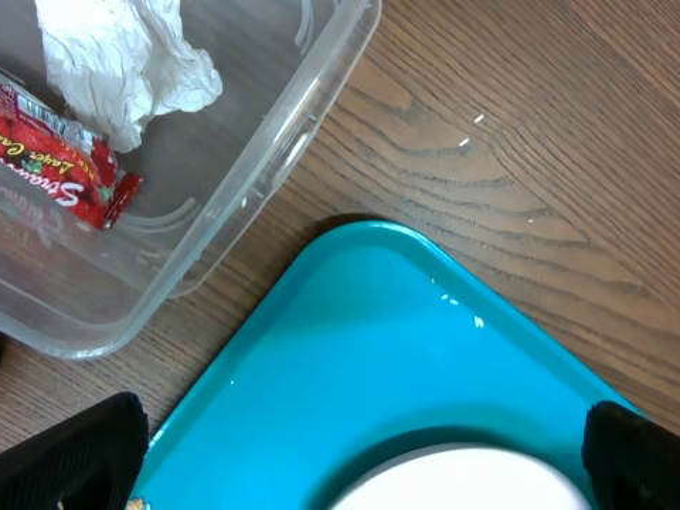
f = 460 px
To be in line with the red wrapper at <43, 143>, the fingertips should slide 13 centimetres to the left.
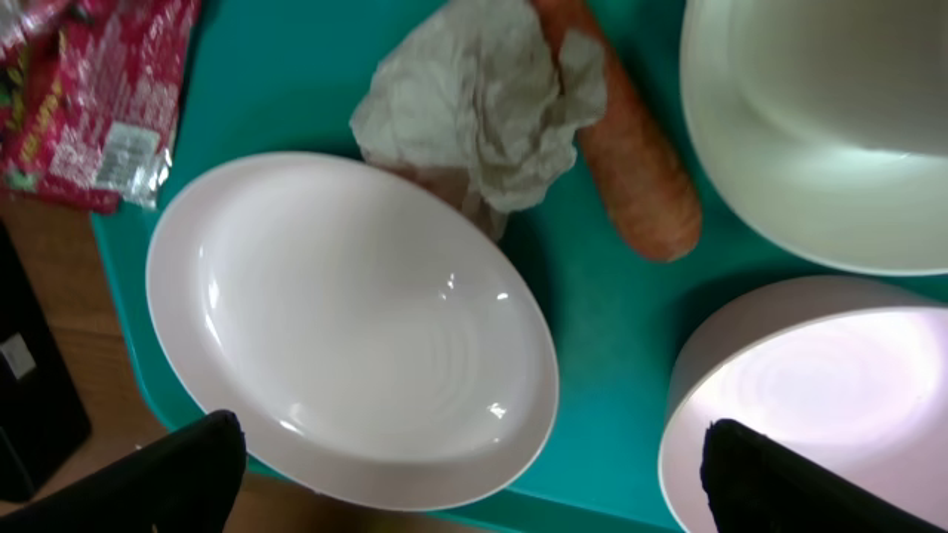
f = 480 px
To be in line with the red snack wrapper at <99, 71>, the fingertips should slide 14 centimetres to the left.
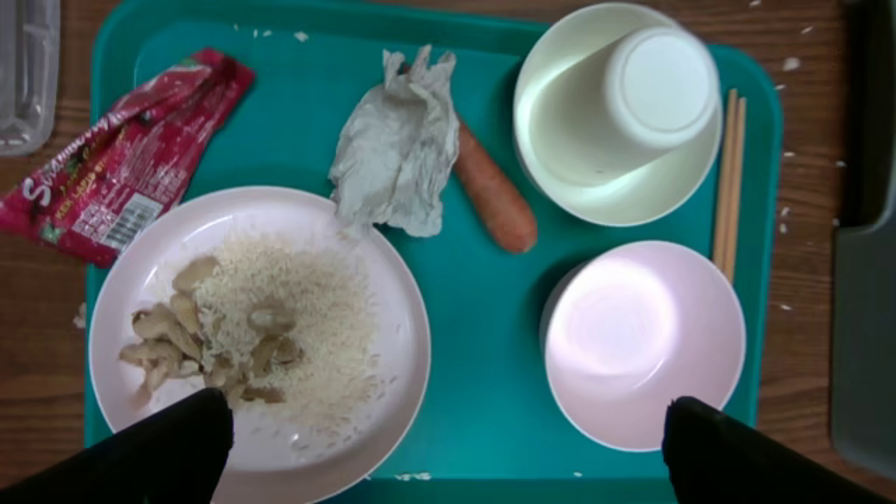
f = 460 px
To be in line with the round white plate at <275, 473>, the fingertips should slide 10 centimetres to the left.
